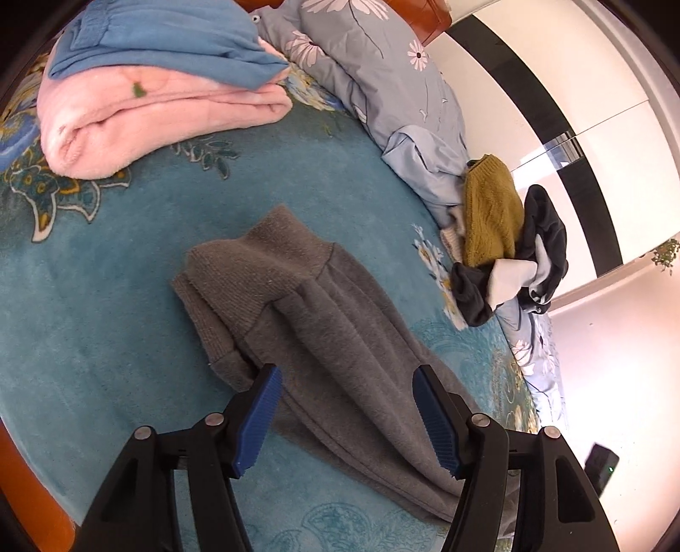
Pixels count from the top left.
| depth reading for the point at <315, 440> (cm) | 15.6 |
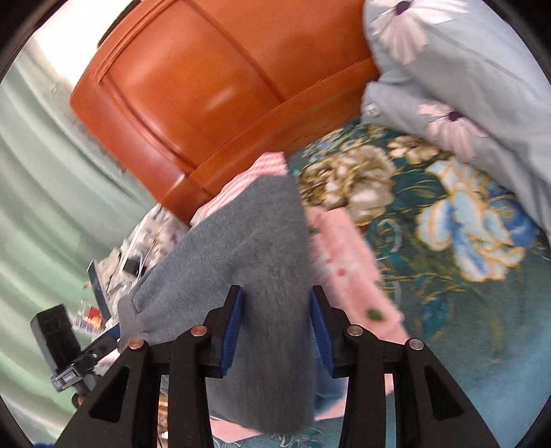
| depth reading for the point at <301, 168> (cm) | 43.6 |
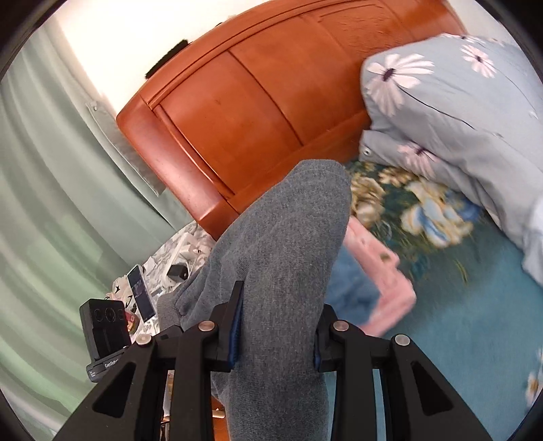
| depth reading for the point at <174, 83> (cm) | 45.5 |
